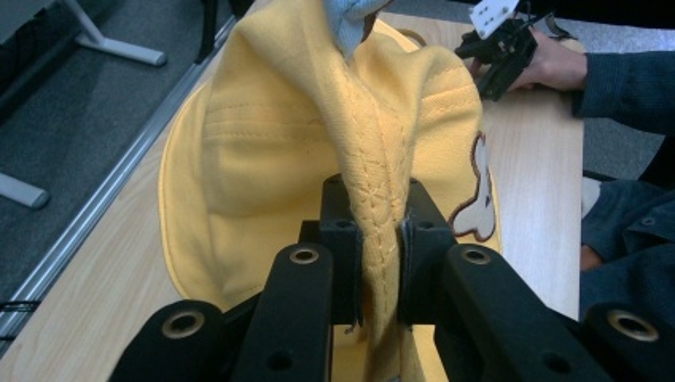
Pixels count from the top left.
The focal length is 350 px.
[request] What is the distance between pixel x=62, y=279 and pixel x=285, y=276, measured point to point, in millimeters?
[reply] Measured point to point, pixel x=62, y=279 and pixel x=285, y=276 are 511 millimeters apart.
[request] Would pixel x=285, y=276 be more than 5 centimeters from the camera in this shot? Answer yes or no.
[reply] yes
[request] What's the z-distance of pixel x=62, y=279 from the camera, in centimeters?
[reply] Looking through the camera, pixel x=62, y=279 is about 43.7 centimeters away.
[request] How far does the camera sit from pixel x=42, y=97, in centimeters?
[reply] The estimated depth of pixel x=42, y=97 from the camera is 150.1 centimeters.
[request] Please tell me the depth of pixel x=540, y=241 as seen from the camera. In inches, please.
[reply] The z-distance from the camera to pixel x=540, y=241 is 16.0 inches.
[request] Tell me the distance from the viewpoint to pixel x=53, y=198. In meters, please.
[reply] From the lens, pixel x=53, y=198 is about 1.244 meters away.
